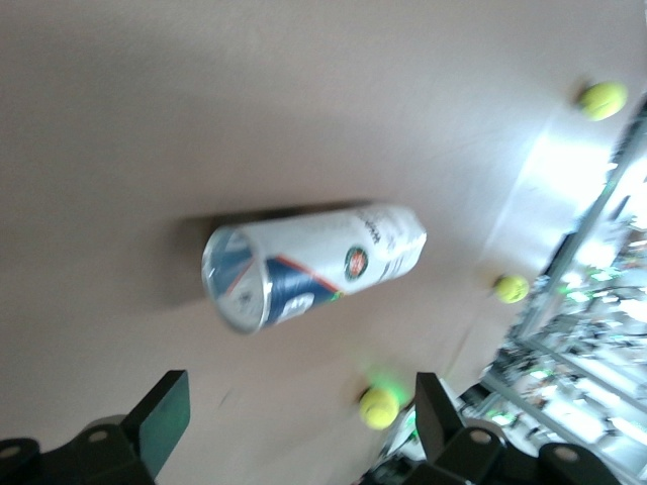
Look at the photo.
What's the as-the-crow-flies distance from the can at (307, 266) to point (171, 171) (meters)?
approx. 0.111 m

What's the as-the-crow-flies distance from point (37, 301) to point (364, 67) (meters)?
approx. 0.284 m

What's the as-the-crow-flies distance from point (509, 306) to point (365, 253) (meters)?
approx. 1.142 m

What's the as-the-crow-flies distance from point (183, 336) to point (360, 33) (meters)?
approx. 0.278 m

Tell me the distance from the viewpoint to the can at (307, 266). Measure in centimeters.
approx. 28.3 cm

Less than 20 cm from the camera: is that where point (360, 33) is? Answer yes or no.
no

